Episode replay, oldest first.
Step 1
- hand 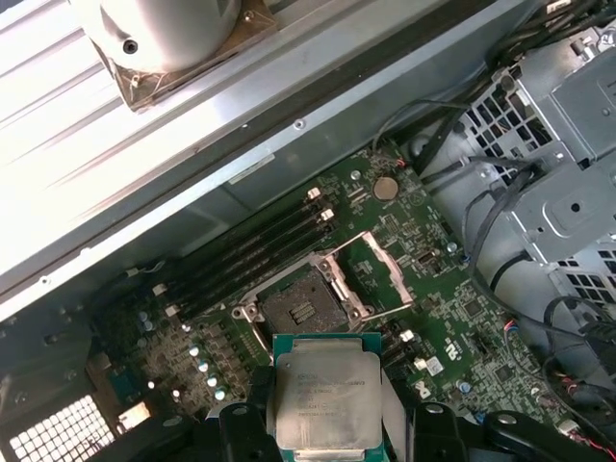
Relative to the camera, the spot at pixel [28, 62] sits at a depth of 36.7 cm.
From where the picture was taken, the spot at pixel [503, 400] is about 31.0 cm away.
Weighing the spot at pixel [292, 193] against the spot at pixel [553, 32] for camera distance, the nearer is the spot at pixel [553, 32].
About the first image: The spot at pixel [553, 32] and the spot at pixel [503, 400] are 27.3 cm apart.
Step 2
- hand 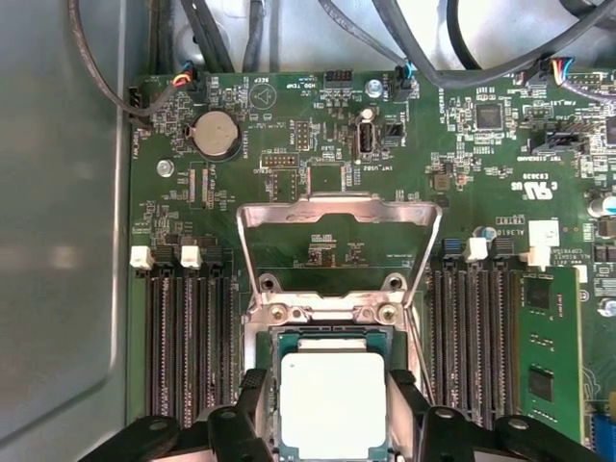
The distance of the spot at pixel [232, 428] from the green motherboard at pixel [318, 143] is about 11.9 cm.
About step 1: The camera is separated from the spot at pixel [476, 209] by 33.5 cm.
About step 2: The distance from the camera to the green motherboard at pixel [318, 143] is 17.2 cm.
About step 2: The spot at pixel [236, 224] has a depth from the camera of 16.9 cm.
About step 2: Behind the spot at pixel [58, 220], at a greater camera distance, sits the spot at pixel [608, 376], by 3.5 cm.
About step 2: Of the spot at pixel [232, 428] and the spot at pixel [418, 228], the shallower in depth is the spot at pixel [232, 428].
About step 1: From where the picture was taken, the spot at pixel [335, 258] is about 31.8 cm away.
